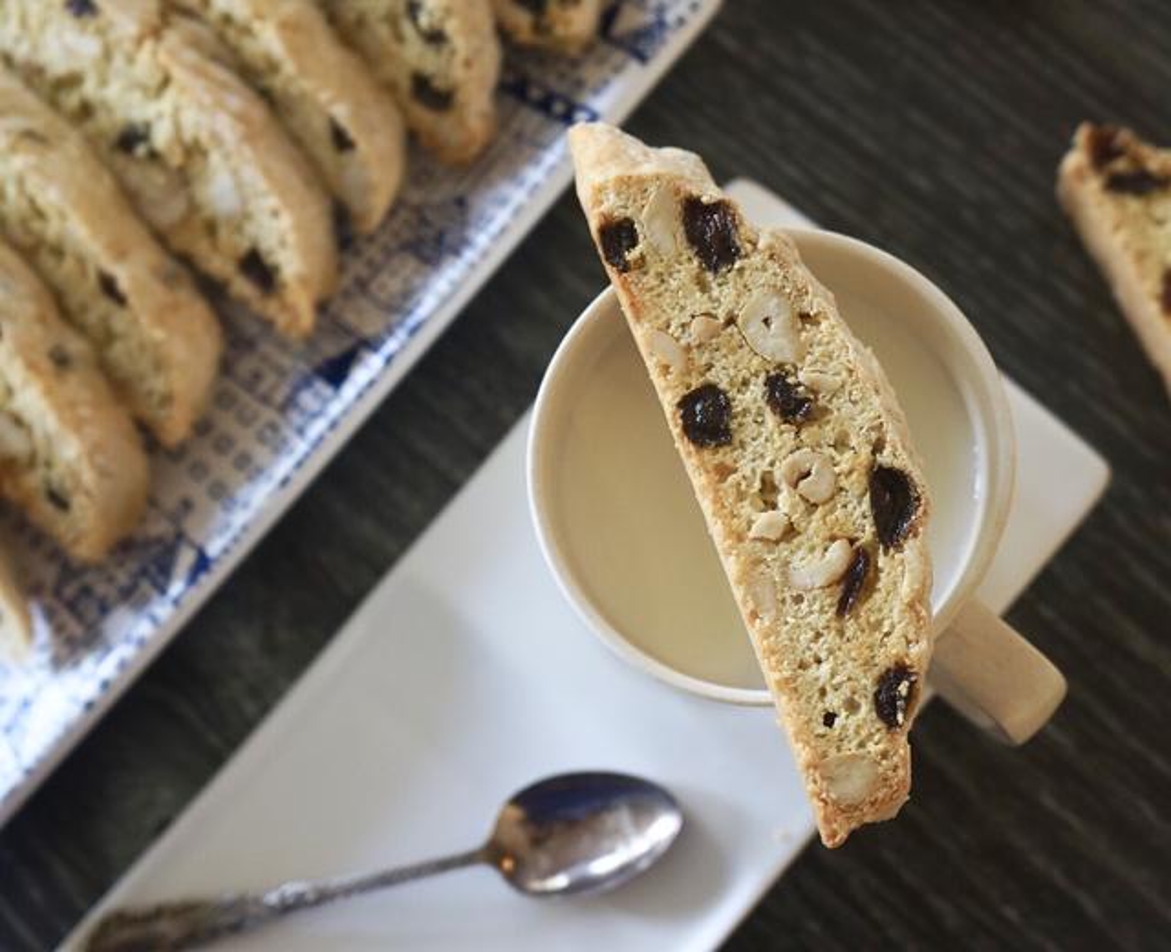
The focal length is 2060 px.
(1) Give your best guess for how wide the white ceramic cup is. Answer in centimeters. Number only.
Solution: 8.4
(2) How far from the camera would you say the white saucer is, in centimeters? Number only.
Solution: 43.6
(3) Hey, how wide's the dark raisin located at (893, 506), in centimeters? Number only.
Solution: 0.8
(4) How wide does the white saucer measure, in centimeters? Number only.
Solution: 9.6
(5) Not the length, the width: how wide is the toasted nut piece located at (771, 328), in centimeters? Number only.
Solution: 0.9
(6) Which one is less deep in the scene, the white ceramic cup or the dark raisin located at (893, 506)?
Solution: dark raisin
